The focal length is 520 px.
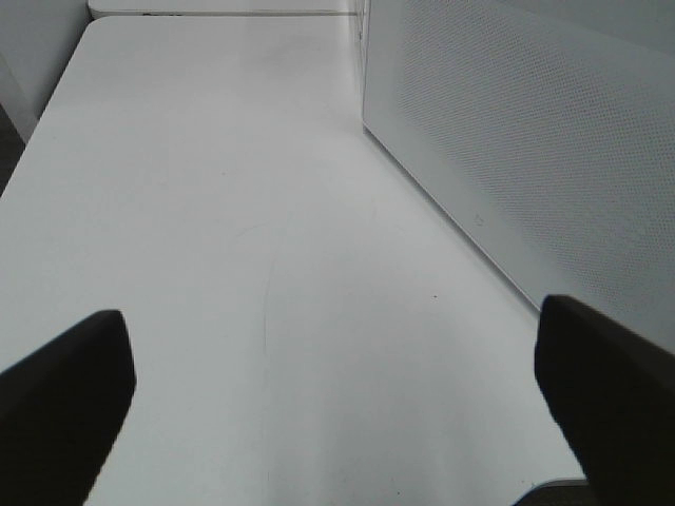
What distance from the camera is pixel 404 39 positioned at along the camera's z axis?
42.5 cm

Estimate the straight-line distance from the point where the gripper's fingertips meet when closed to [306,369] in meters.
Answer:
0.28

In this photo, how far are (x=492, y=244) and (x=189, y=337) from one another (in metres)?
0.25

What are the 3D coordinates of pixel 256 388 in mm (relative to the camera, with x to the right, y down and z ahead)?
(-57, 114, 377)

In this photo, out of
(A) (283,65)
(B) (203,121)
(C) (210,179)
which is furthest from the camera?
(A) (283,65)

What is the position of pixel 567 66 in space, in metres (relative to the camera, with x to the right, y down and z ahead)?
(0.132, -0.093, 0.298)

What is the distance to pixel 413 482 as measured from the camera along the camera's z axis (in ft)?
1.11

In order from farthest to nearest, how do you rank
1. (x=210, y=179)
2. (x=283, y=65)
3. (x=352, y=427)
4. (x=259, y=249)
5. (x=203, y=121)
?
(x=283, y=65) → (x=203, y=121) → (x=210, y=179) → (x=259, y=249) → (x=352, y=427)

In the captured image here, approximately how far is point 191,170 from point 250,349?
0.680 ft

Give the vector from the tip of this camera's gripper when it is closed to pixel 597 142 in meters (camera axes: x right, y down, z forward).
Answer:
(0.150, -0.081, 0.179)

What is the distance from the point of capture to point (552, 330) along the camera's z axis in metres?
0.11

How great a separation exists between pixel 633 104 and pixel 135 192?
412 mm

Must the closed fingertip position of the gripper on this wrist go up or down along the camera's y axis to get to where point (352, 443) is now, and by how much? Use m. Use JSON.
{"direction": "down", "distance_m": 0.112}

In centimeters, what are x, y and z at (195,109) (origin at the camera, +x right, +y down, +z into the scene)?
(-15.4, -13.3, 57.6)

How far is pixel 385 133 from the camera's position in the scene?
1.680ft

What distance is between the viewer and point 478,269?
446mm

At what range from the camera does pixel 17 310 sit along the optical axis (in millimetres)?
414

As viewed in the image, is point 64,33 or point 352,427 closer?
point 352,427

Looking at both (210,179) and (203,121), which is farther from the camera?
(203,121)

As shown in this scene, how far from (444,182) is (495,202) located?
0.06 metres

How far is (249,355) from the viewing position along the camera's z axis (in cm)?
39.3

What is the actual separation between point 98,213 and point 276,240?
0.17 metres

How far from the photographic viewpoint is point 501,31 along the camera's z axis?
0.33 metres

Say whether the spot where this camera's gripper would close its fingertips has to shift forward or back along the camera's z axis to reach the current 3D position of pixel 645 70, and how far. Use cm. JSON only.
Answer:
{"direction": "forward", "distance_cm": 13.8}

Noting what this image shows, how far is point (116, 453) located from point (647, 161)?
1.201ft

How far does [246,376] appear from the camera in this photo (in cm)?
38.2

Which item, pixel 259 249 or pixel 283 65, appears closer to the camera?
pixel 259 249
